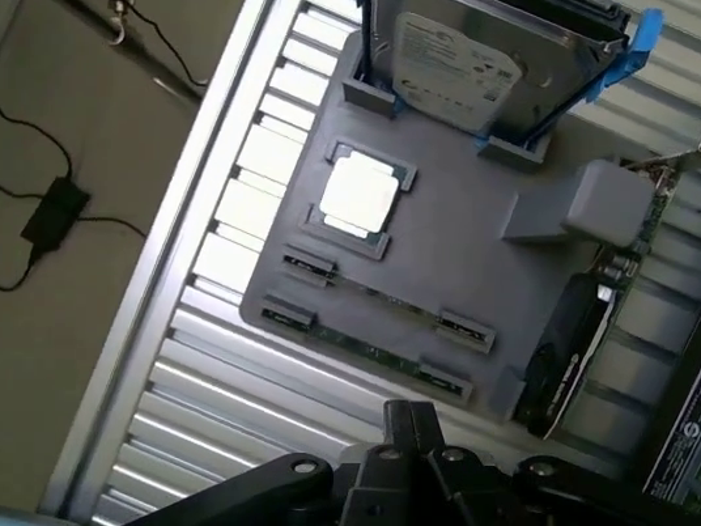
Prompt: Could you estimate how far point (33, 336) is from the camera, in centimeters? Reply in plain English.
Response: Point (33, 336) sits 124.2 centimeters from the camera.

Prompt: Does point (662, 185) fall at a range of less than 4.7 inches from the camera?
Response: no

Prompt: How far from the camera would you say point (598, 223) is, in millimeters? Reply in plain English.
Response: The distance between the lens and point (598, 223) is 198 millimeters.

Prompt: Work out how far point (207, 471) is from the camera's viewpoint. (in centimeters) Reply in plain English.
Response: Seen from the camera, point (207, 471) lies at a depth of 36.1 centimeters.

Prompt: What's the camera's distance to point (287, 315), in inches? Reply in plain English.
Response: The distance between the lens and point (287, 315) is 12.9 inches.

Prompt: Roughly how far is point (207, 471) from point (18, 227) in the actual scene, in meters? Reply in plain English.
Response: Point (207, 471) and point (18, 227) sit about 1.135 meters from each other.

